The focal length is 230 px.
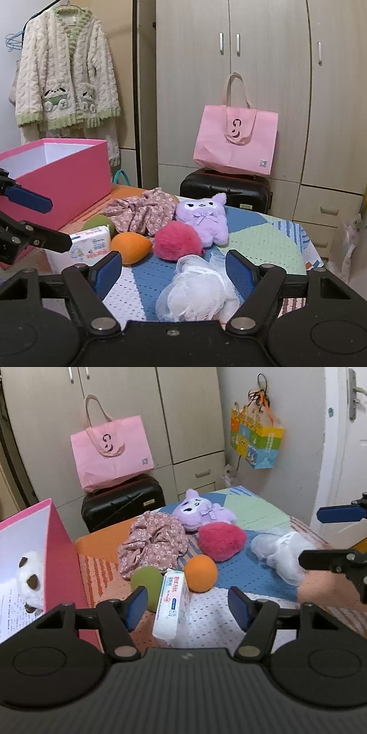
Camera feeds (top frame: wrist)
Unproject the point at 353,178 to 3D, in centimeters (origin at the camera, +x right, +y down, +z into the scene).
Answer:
(78.9, -4.3, 88.7)

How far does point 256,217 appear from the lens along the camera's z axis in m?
0.405

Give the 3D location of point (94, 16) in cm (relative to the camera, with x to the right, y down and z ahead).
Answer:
(-46.2, -92.0, 97.7)

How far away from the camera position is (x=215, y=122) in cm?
95.5

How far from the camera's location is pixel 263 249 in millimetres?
314

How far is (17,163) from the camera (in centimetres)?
43.5

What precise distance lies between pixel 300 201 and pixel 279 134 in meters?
0.330

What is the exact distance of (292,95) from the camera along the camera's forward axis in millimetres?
881

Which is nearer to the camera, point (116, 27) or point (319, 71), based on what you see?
point (319, 71)

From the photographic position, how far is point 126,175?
1.440m

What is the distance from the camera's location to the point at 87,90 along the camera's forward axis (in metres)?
1.079

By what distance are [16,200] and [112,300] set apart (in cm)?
14.9

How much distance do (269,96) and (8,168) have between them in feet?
3.150

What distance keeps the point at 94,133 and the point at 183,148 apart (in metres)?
0.535

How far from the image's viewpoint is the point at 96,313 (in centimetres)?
5.7

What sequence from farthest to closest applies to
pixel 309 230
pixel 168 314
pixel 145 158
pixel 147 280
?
pixel 145 158 > pixel 309 230 > pixel 147 280 > pixel 168 314

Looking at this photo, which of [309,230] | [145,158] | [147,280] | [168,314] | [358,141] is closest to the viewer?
[168,314]

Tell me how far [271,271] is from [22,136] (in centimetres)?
116.7

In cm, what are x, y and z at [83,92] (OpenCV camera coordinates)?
(-49.5, -46.6, 105.8)

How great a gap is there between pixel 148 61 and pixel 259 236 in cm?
123.4

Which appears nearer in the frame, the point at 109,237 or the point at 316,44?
the point at 109,237

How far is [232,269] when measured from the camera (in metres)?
0.123

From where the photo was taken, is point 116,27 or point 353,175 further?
point 116,27
